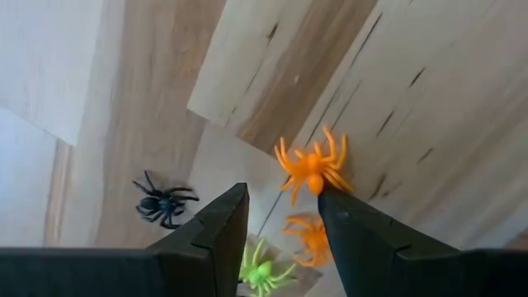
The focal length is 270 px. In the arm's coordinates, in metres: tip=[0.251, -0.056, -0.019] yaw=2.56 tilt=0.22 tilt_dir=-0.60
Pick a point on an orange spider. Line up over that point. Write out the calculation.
Orange spider: pixel (313, 168)
Spot straight below the gripper: (290, 197)
Gap right in the picture: about 0.008 m
Gap up in the picture: about 0.015 m
Picture right, in the arm's axes = (cos(yaw), sin(yaw)) = (cos(2.56), sin(2.56)) = (-0.836, 0.549)
Picture up, in the arm's axes = (-sin(yaw), cos(yaw)) = (-0.549, -0.836)
Move = gap right * picture right + gap up * picture up = 0.008 * (-0.836, 0.549) + 0.015 * (-0.549, -0.836) = (-0.015, -0.008) m
Goal = tip + move = (0.251, -0.056) + (-0.015, -0.008) = (0.236, -0.064) m
Length of the move = sqrt((-0.015)^2 + (-0.008)^2) = 0.017 m
Lined up before the move (within 0.02 m)? 0.017 < 0.02, so yes
